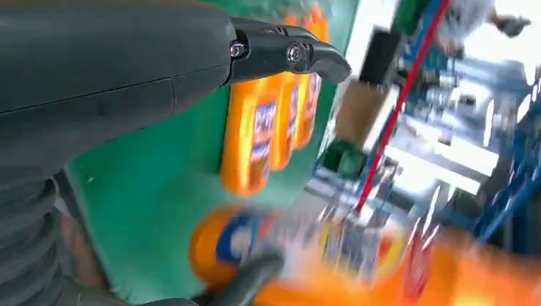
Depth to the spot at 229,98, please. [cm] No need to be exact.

45

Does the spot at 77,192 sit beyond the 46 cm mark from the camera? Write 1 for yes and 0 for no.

0

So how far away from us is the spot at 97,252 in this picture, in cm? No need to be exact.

33

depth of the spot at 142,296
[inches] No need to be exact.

18

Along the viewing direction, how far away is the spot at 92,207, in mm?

300

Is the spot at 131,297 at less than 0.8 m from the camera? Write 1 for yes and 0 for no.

1

